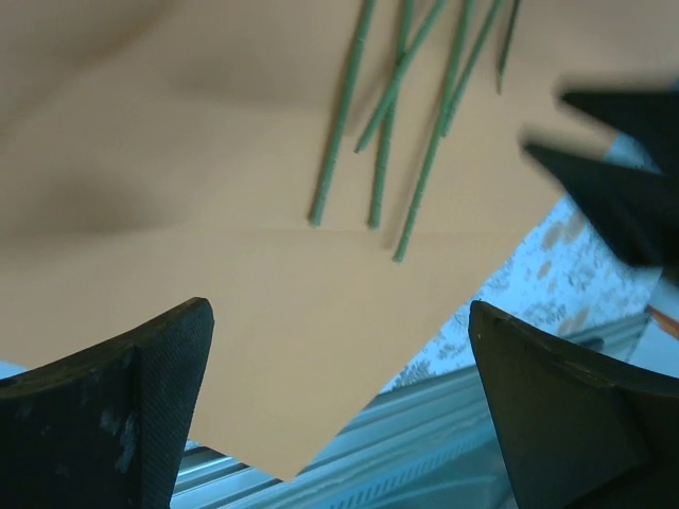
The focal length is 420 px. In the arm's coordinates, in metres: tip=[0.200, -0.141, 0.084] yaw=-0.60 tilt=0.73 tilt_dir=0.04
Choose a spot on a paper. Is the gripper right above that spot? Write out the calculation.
Paper: at (166, 124)
Where the gripper would land: (251, 238)
Error right in the picture ≈ -0.031 m
Error up in the picture ≈ 0.058 m
Picture right, in the arm's axes = (cos(yaw), sin(yaw)) = (cos(-0.60), sin(-0.60)) = (0.825, -0.565)
Picture up, in the arm's axes = (-sin(yaw), cos(yaw)) = (0.565, 0.825)
Move = error right × picture right + error up × picture up = -0.031 × (0.825, -0.565) + 0.058 × (0.565, 0.825) = (0.007, 0.065) m
Goal = tip + move = (0.200, -0.141) + (0.007, 0.065) = (0.207, -0.076) m
Distance to move = √(0.007² + 0.065²) = 0.065 m
Lined up (within 0.02 m)? 0.065 ≥ 0.02, so no
